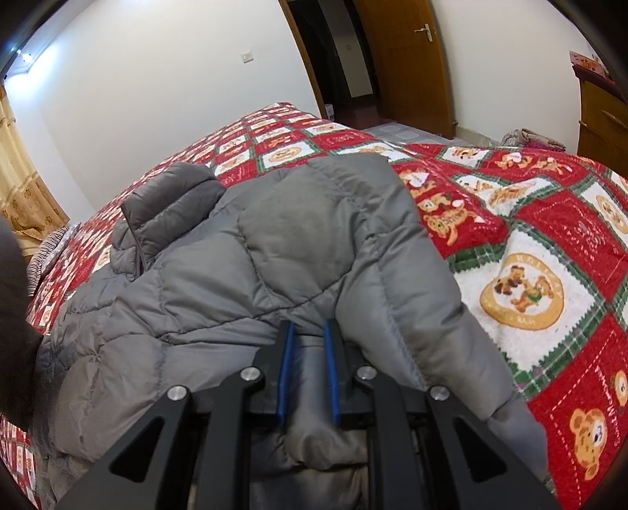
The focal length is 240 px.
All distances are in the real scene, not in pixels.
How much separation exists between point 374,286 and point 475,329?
1.87 inches

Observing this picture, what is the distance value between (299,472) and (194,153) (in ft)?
2.85

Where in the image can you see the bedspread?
[523,282]

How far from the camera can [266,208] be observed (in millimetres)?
149

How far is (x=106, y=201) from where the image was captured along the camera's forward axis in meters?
1.65

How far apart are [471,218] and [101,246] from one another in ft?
2.07

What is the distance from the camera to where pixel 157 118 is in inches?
56.02

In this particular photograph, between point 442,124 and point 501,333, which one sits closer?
point 501,333

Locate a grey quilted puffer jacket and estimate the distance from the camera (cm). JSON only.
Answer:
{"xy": [275, 244], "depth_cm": 13.5}

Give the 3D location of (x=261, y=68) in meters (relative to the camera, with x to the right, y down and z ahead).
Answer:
(-0.378, -1.617, 1.442)

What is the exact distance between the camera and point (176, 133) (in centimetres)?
157.0

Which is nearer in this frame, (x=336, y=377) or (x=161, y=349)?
(x=336, y=377)

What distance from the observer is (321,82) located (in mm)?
2582

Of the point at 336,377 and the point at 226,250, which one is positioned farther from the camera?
the point at 226,250

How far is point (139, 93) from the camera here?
3.967 feet

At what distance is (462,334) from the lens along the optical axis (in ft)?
0.24

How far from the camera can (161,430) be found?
0.05 m

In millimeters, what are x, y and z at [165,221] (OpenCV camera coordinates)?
(-145, -47, 213)

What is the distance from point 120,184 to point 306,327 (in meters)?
2.42
